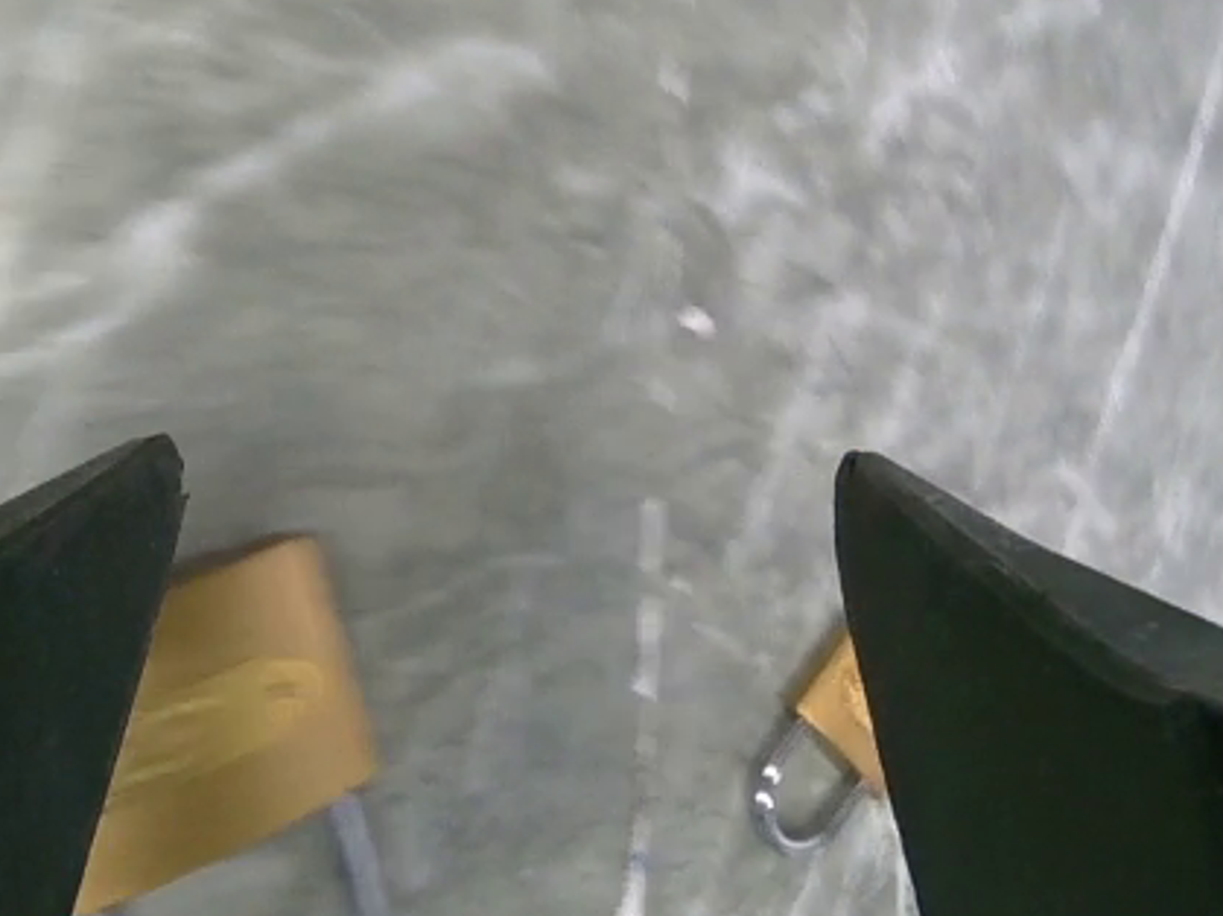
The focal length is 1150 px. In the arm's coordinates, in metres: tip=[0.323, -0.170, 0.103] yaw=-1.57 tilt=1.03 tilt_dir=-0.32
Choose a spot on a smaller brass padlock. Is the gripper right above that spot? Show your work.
Smaller brass padlock: pixel (833, 707)
Where the gripper would land: (313, 449)
Gap right in the picture ≈ 0.124 m
Gap up in the picture ≈ -0.062 m
Picture right, in the arm's axes = (cos(yaw), sin(yaw)) = (cos(-1.57), sin(-1.57)) = (0.001, -1.000)
Picture up, in the arm's axes = (-sin(yaw), cos(yaw)) = (1.000, 0.001)
Move = gap right * picture right + gap up * picture up = 0.124 * (0.001, -1.000) + (-0.062) * (1.000, 0.001) = (-0.062, -0.124) m
Goal = tip + move = (0.323, -0.170) + (-0.062, -0.124) = (0.261, -0.294) m
Distance to move = sqrt((-0.062)^2 + (-0.124)^2) = 0.139 m
Lined up (within 0.02 m)? 0.139 >= 0.02, so no
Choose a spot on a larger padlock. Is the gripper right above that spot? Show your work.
Larger padlock: pixel (249, 739)
Where the gripper would land: (313, 449)
Gap right in the picture ≈ -0.014 m
Gap up in the picture ≈ -0.053 m
Picture right, in the arm's axes = (cos(yaw), sin(yaw)) = (cos(-1.57), sin(-1.57)) = (0.001, -1.000)
Picture up, in the arm's axes = (-sin(yaw), cos(yaw)) = (1.000, 0.001)
Move = gap right * picture right + gap up * picture up = -0.014 * (0.001, -1.000) + (-0.053) * (1.000, 0.001) = (-0.053, 0.014) m
Goal = tip + move = (0.323, -0.170) + (-0.053, 0.014) = (0.270, -0.156) m
Distance to move = sqrt((-0.053)^2 + 0.014^2) = 0.055 m
Lined up (within 0.02 m)? 0.055 >= 0.02, so no
